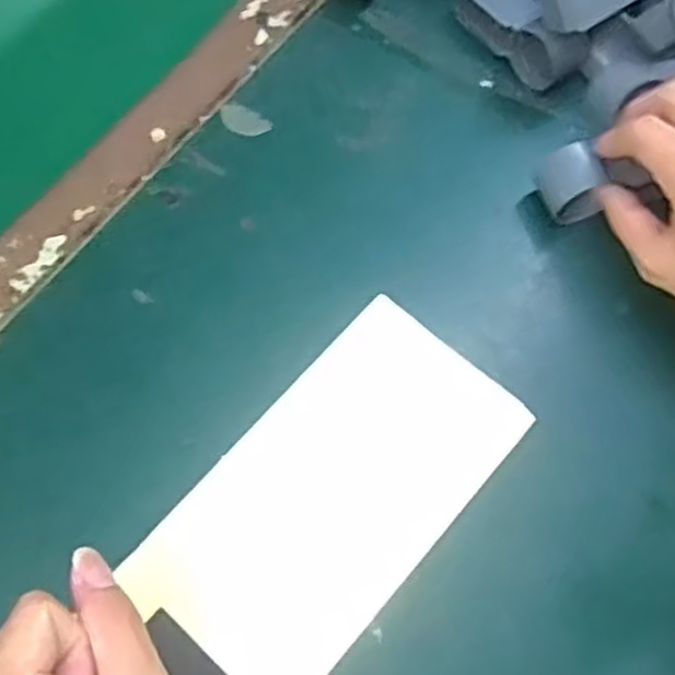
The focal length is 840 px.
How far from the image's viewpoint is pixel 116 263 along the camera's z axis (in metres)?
0.480

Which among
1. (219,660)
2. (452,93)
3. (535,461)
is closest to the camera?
(219,660)

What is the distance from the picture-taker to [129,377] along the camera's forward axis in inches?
18.07

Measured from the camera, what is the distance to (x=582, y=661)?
40.4cm

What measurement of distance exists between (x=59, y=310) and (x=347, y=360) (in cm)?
16.3

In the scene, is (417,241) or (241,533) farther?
(417,241)

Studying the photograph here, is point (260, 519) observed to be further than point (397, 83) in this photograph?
No

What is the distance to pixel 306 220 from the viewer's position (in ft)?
1.664

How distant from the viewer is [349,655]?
0.410 metres

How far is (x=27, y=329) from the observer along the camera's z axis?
1.514 ft

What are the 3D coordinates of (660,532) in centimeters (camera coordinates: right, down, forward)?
(16.0, 9.6, 43.0)

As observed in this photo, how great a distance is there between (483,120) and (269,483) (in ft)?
0.858

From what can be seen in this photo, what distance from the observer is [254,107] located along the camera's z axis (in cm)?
52.5

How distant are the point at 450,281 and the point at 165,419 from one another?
180 millimetres

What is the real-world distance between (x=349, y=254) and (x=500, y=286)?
0.090m

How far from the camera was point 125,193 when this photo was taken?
49.6 cm

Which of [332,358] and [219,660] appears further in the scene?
[332,358]

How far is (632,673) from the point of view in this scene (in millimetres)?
401

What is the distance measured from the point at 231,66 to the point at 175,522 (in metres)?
0.290

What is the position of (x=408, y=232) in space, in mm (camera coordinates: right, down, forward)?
(42, -63, 505)

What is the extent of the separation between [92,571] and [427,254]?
0.264m

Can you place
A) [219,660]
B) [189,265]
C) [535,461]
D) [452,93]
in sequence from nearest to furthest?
[219,660], [535,461], [189,265], [452,93]

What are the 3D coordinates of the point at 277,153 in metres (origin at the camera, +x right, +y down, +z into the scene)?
(-0.037, -0.114, 0.517)
